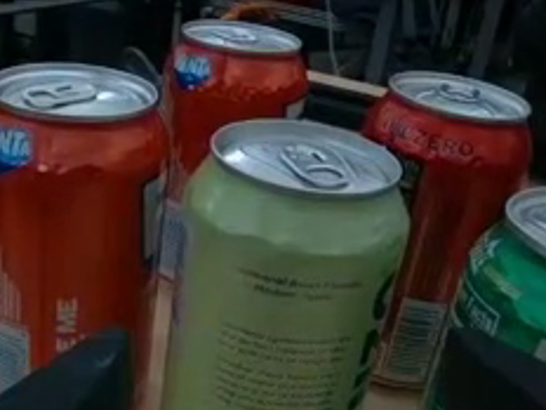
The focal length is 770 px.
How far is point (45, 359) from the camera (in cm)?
25.4
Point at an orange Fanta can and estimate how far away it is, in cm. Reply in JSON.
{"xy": [69, 227], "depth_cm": 23.3}
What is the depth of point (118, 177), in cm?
23.4
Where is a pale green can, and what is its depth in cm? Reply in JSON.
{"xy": [283, 326], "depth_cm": 20.6}
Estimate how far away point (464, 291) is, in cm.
20.0
